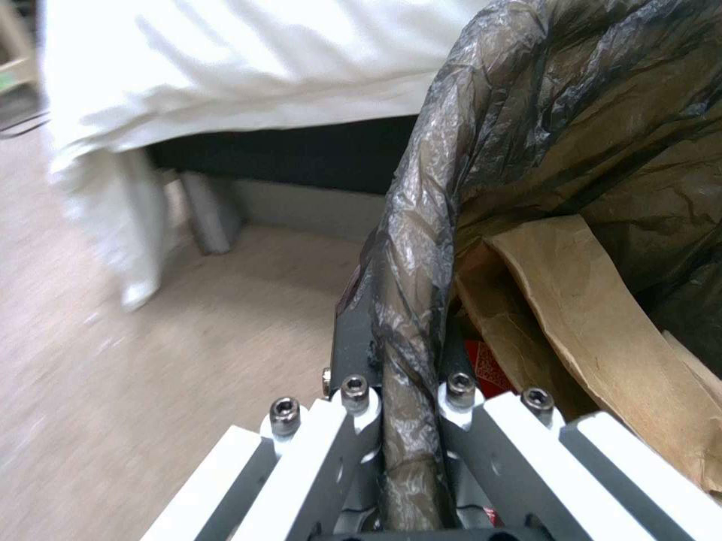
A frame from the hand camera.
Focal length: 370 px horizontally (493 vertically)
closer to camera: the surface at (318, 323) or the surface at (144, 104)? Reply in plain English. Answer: It looks like the surface at (144, 104) is nearer.
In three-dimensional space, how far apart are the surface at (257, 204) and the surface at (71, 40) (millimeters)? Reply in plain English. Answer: Around 425 mm, point to point.
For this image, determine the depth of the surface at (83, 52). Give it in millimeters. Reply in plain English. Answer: Close to 540 mm.
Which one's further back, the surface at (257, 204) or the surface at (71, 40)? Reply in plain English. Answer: The surface at (257, 204) is deeper.
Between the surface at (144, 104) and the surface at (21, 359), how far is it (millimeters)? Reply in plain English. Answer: Roughly 521 mm.
